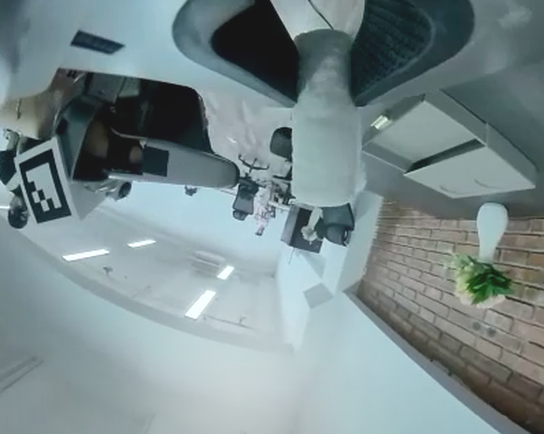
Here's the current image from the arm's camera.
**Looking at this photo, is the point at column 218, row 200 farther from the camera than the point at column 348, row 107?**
Yes

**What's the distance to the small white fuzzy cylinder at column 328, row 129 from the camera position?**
8.6 cm

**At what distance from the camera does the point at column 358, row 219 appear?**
156.9 cm

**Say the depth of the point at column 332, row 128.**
8.6 cm

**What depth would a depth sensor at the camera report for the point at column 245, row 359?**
166.8 cm

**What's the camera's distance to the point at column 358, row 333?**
115.3 cm

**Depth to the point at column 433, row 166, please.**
32.7 cm

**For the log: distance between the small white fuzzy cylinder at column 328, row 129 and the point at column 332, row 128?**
0.2 cm

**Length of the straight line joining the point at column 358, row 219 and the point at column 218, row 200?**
452.7 cm

